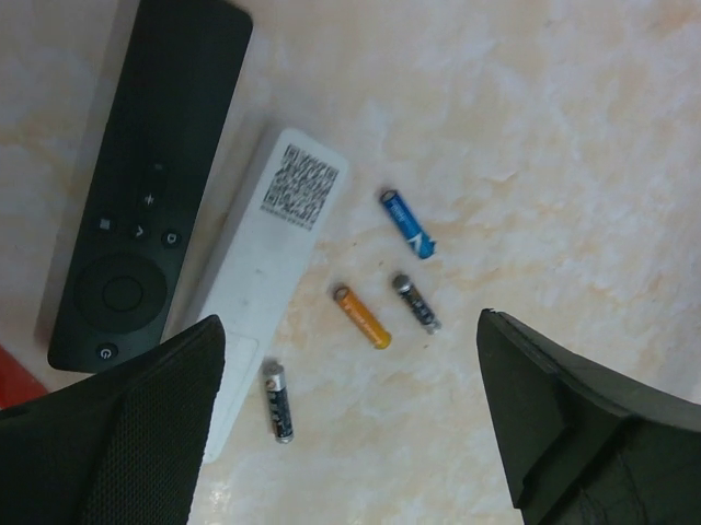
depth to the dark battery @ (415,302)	0.259 m
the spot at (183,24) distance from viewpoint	0.167 m
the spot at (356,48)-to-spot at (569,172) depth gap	0.090 m
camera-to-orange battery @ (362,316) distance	0.245 m
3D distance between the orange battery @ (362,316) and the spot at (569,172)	0.171 m
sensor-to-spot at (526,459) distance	0.109 m
